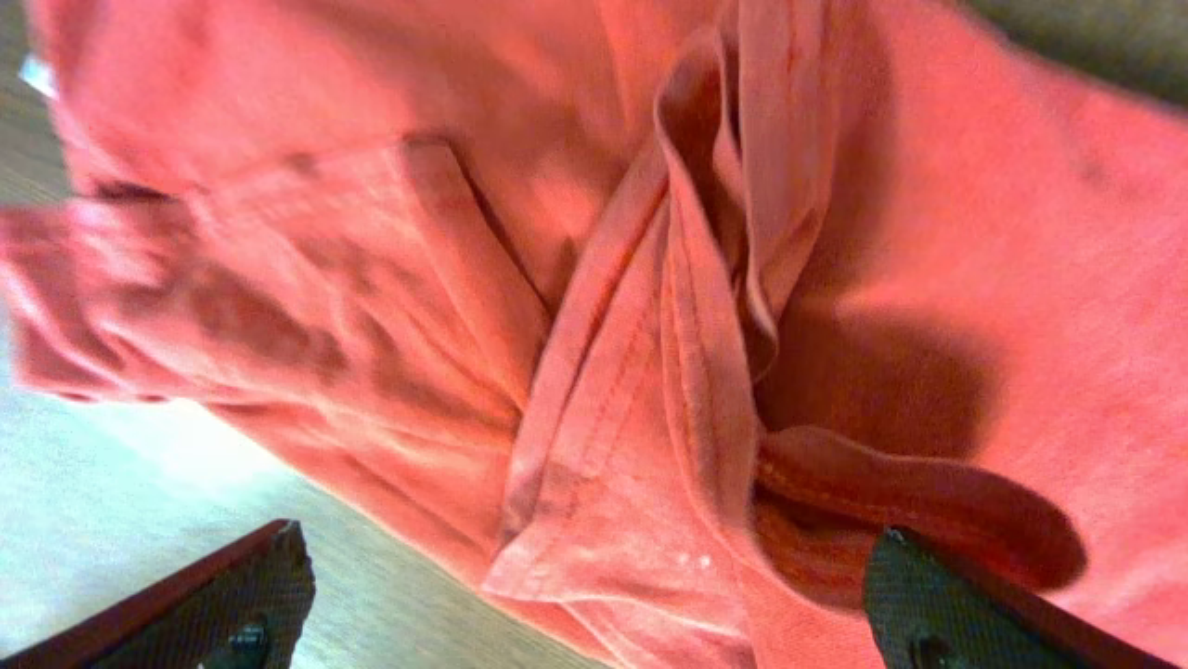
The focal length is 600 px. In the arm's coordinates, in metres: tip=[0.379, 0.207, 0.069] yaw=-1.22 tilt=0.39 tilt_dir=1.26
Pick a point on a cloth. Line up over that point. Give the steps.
Cloth: at (678, 287)
Where the gripper would land: (661, 432)
Gap right in the image ≈ 0.004 m
Gap up in the image ≈ 0.037 m
Image right, in the arm's axes = (cos(yaw), sin(yaw)) = (cos(-1.22), sin(-1.22)) = (0.344, -0.939)
Image up, in the arm's axes = (-sin(yaw), cos(yaw)) = (0.939, 0.344)
Move = gap right · image right + gap up · image up = 0.004 · (0.344, -0.939) + 0.037 · (0.939, 0.344) = (0.036, 0.009) m
Goal = tip + move = (0.379, 0.207) + (0.036, 0.009) = (0.415, 0.216) m
Distance to move = √(0.036² + 0.009²) = 0.037 m
Lined up to begin with (within 0.02 m)? 0.037 ≥ 0.02, so no
